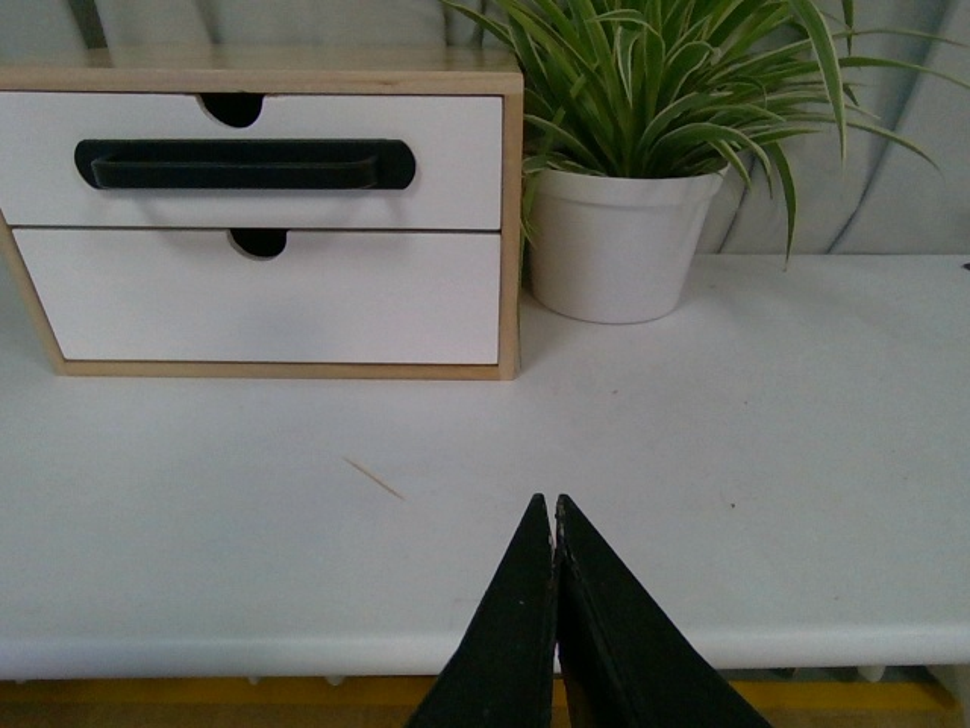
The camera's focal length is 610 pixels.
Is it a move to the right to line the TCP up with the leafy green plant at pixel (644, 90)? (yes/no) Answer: Yes.
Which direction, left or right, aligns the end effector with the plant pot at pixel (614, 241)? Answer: Right.
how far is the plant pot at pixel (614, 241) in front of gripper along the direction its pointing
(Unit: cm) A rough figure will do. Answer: About 39 cm.
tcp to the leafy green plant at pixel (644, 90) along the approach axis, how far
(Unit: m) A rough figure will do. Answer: About 0.42 m.
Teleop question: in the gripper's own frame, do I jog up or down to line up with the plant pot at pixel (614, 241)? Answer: Down.
